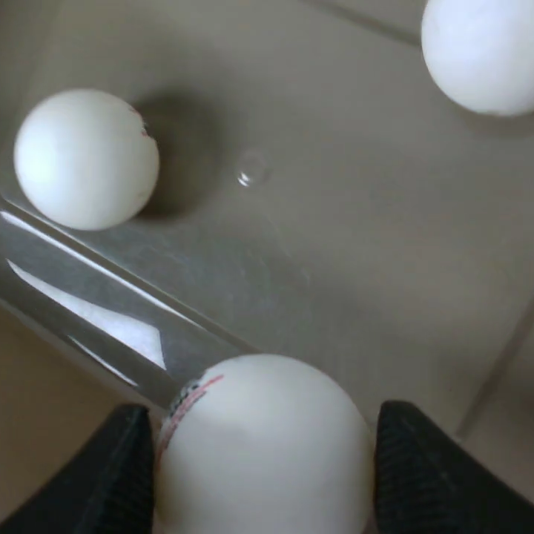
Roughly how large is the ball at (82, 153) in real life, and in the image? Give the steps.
Physical span ≈ 3.8 cm
Endpoints: (51, 96), (119, 222)
Span in pixels = √((119 - 51)² + (222 - 96)²) = 143 px
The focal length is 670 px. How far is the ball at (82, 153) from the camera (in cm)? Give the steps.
Distance from the camera = focal length × physical span / span in pixels = 670 × 3.8 / 143 = 17.8 cm
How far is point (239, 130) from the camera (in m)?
0.20
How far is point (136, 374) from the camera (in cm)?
21.0
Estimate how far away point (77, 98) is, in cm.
17.8
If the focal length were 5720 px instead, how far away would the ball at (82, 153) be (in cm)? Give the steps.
Distance from the camera = focal length × physical span / span in pixels = 5720 × 3.8 / 143 = 152.0 cm
